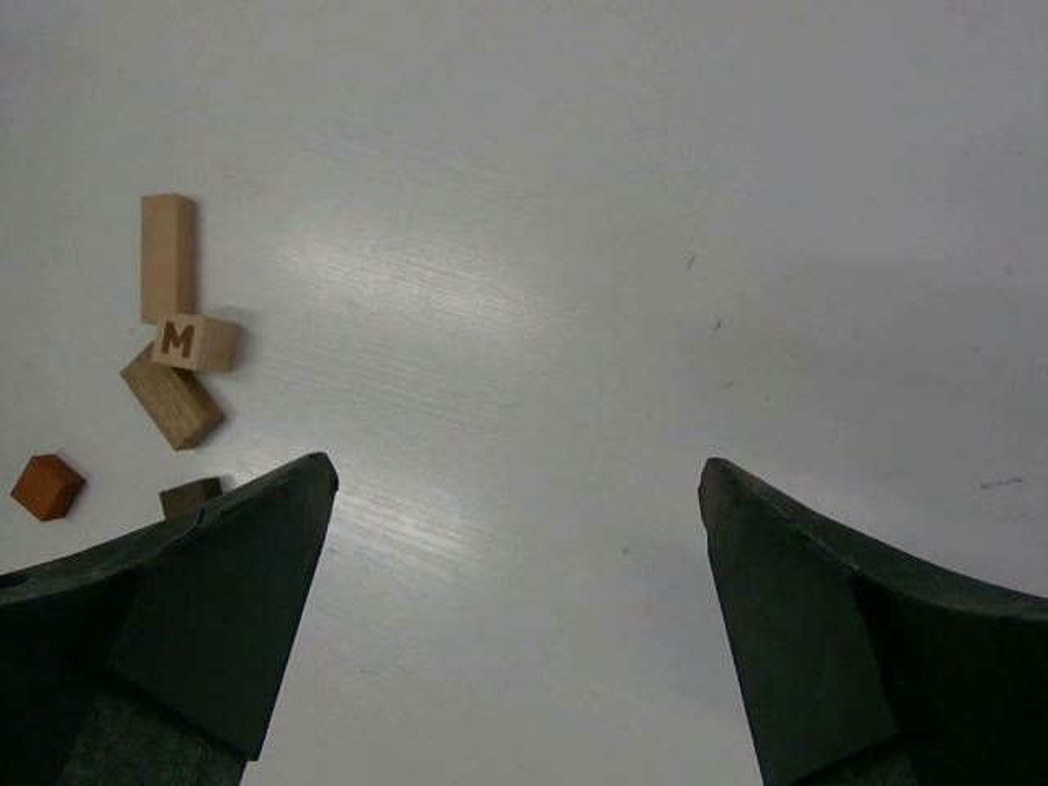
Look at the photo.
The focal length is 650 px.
The way the long tan wooden block located at <184, 410> must go, vertically in the frame, to land at the longer light tan wood block located at <169, 213> is up.
For it to be horizontally centred in the picture, the long tan wooden block located at <184, 410> would have to travel to the right.
